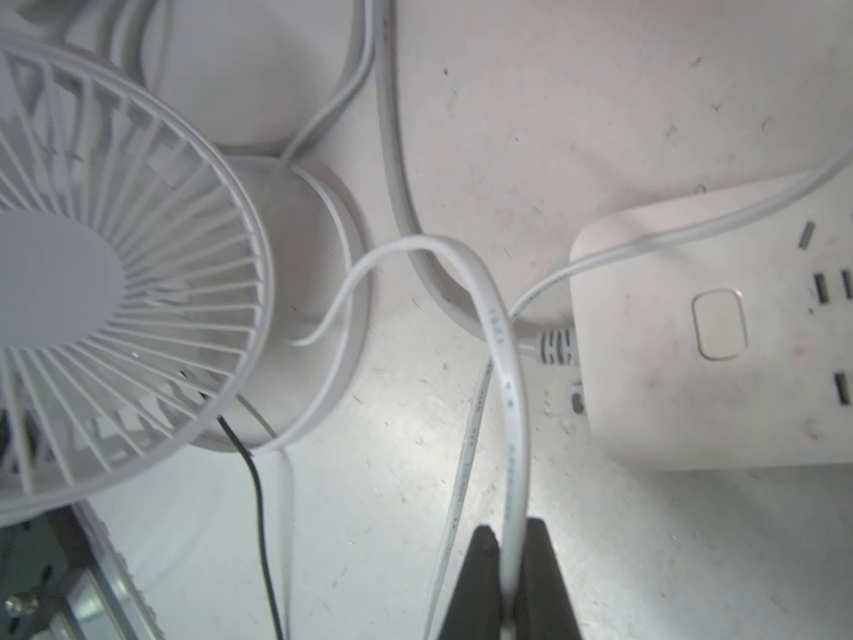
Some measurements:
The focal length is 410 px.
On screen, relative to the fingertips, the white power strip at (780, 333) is higher.
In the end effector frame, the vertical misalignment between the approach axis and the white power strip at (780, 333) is 1.2 inches up.
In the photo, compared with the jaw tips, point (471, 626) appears lower.
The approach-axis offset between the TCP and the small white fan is 2.0 inches.
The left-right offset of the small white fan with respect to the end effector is 5.4 inches left.
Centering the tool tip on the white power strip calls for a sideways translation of 3.2 inches right.
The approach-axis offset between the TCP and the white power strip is 1.3 inches.
